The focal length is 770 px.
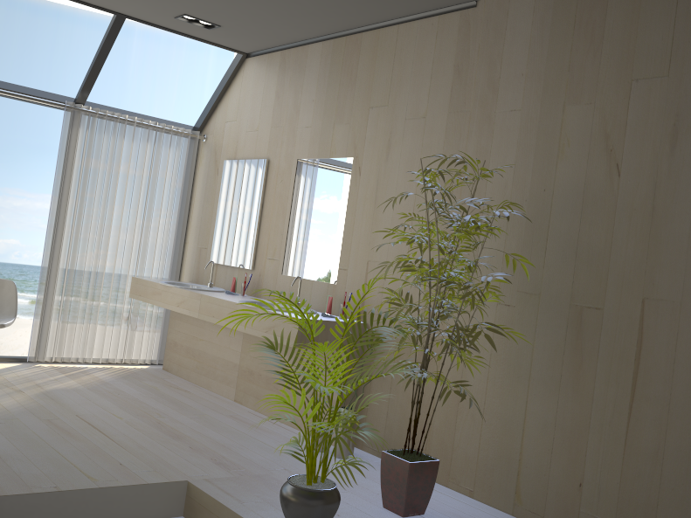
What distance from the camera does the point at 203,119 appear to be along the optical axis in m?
6.81

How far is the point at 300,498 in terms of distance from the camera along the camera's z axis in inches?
125

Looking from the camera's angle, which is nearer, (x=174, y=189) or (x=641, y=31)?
(x=641, y=31)

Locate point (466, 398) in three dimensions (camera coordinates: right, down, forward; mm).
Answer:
(658, 756, 4235)

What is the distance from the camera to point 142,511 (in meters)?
3.62

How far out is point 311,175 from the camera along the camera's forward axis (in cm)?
556

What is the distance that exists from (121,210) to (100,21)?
433 inches

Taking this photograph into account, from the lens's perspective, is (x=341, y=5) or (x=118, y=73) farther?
(x=118, y=73)

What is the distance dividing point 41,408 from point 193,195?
104 inches

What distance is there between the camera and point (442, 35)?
15.3 ft

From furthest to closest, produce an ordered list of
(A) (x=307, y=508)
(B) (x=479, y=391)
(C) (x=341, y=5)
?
1. (C) (x=341, y=5)
2. (B) (x=479, y=391)
3. (A) (x=307, y=508)

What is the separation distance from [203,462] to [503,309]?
1.77m

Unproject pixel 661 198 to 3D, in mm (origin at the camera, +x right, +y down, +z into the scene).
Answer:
(1419, -272, 3480)

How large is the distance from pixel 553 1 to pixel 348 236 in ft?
6.42

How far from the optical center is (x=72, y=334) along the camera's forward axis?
6249mm

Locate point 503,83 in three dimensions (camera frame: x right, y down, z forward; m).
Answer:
(0.87, -0.97, 4.25)

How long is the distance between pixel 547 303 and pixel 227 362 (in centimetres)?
283

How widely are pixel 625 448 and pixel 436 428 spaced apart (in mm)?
1156

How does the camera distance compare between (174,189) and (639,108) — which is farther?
(174,189)

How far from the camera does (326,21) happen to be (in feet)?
17.2

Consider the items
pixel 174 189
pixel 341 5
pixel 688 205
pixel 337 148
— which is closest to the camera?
pixel 688 205

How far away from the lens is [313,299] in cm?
538

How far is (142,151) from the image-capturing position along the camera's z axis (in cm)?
650
